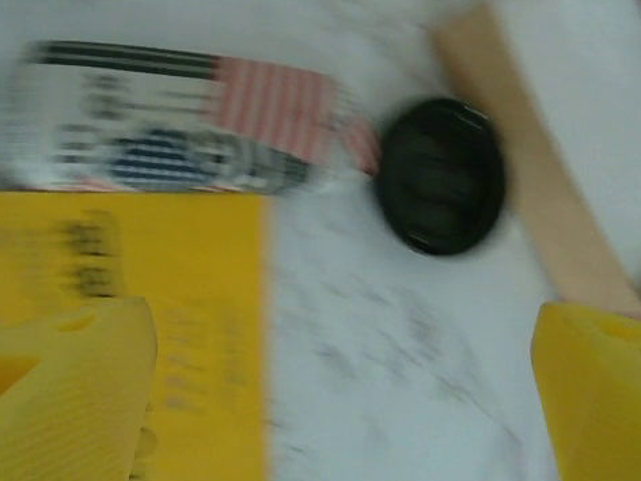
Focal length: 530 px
Question: Hey, can you tell whether the striped packet is left or right of the gripper in this picture?
Answer: left

Question: Direction check: does moving the striped packet to the black round disc mean going left or right in the image?
Answer: right

